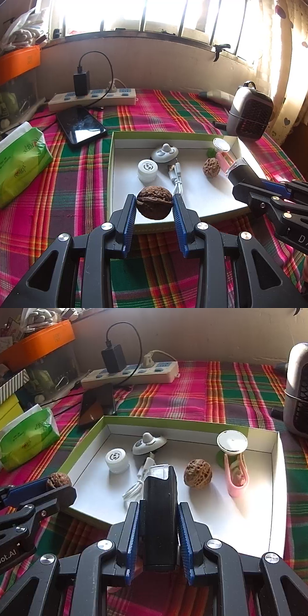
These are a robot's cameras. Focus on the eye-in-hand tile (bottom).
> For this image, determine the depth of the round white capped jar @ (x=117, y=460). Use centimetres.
22.6 cm
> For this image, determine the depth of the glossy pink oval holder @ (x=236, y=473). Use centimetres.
18.5 cm
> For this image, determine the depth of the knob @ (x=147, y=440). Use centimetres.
23.1 cm
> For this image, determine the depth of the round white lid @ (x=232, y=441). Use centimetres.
19.3 cm
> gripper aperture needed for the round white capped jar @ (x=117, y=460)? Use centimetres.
2.6 cm
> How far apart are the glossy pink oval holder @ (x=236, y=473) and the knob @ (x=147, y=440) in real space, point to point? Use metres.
0.110 m
